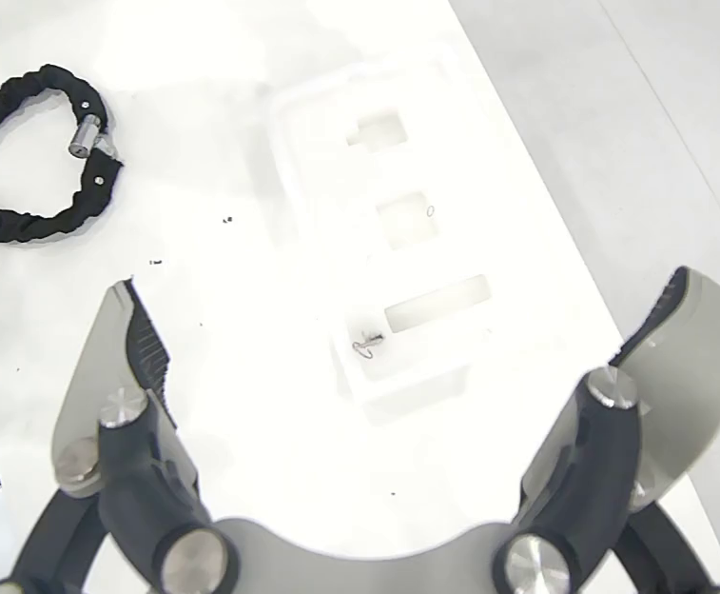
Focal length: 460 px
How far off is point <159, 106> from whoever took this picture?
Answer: 46.8 centimeters
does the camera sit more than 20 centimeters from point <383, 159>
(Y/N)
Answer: Y
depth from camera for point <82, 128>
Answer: 43.4 centimeters
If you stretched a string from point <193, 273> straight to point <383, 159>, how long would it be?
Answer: 21.7 centimeters
